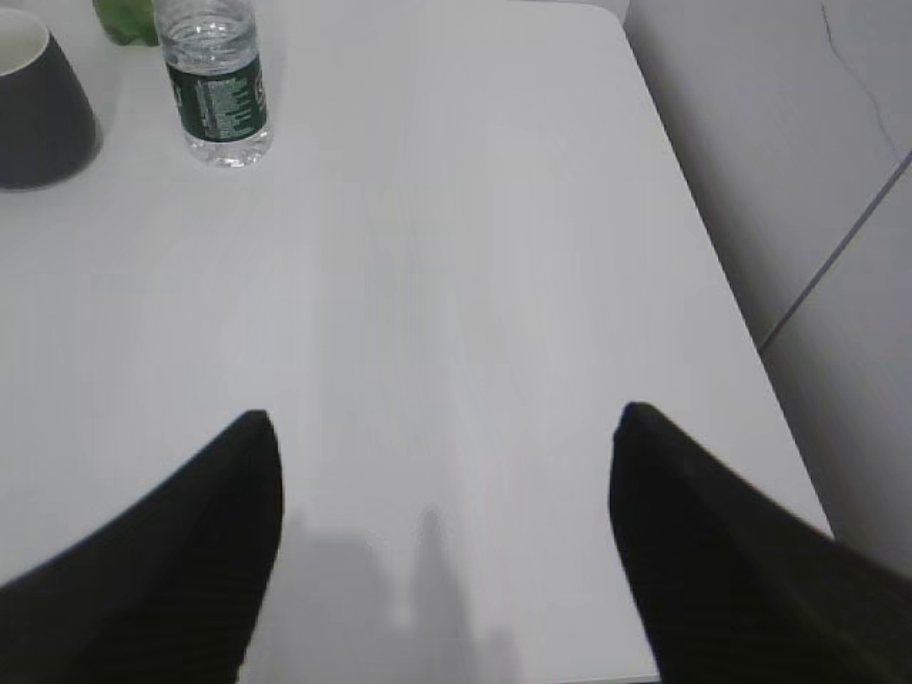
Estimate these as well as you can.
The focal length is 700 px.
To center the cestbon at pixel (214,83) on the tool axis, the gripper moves 13 cm left and 3 cm up.
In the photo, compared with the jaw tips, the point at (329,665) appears lower.
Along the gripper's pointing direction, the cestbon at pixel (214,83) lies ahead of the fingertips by 34 cm.
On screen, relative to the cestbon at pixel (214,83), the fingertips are lower.
